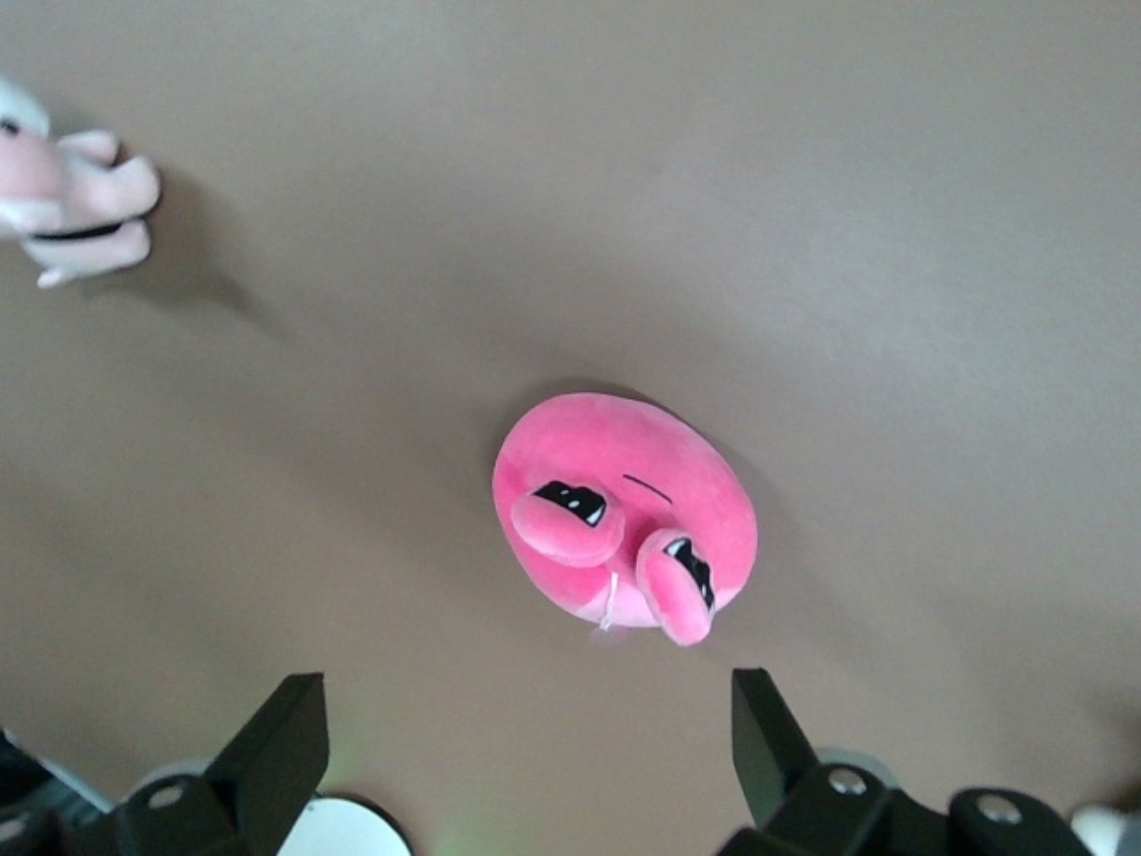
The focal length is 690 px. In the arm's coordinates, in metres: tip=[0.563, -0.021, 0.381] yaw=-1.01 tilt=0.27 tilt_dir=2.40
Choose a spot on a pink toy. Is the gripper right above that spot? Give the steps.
Pink toy: at (628, 518)
Spot straight below the gripper: (673, 438)
Gap right in the image ~ -0.019 m
Gap up in the image ~ -0.035 m
Image right, in the arm's axes = (cos(yaw), sin(yaw)) = (cos(-1.01), sin(-1.01)) = (0.532, -0.847)
Image up, in the arm's axes = (-sin(yaw), cos(yaw)) = (0.847, 0.532)
Move = gap right * image right + gap up * image up = -0.019 * (0.532, -0.847) + (-0.035) * (0.847, 0.532) = (-0.040, -0.003) m
Goal = tip + move = (0.563, -0.021) + (-0.040, -0.003) = (0.523, -0.024) m
Distance to move = sqrt((-0.040)**2 + (-0.003)**2) = 0.040 m
Lined up (within 0.02 m)? 0.040 >= 0.02, so no
